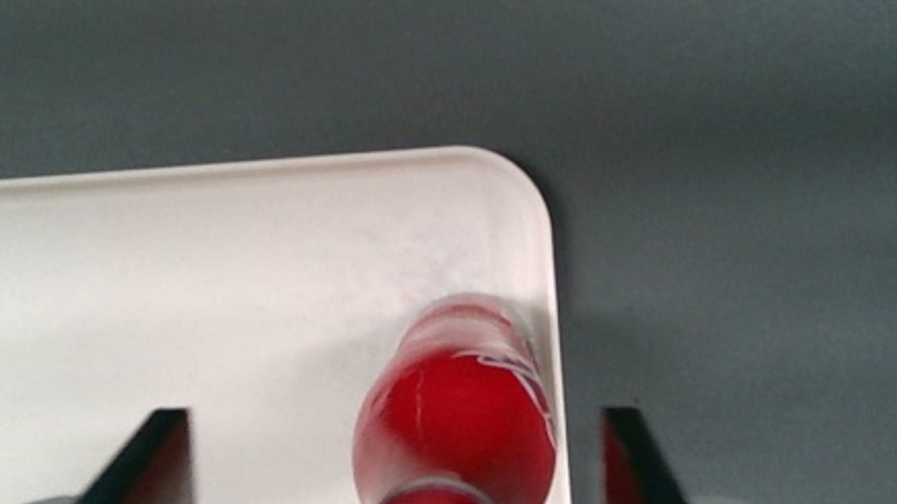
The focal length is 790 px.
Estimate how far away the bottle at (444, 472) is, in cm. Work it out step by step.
Actual size ≈ 4.7 cm
Edge pixels: (355, 469), (551, 477)
Size in pixels = √((551 - 355)² + (477 - 469)²) = 196 px
Distance = focal length × actual size / size in pixels = 790 × 4.7 / 196 = 18.9 cm
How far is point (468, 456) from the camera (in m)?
0.17
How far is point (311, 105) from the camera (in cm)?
30.5
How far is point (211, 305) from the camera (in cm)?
30.2
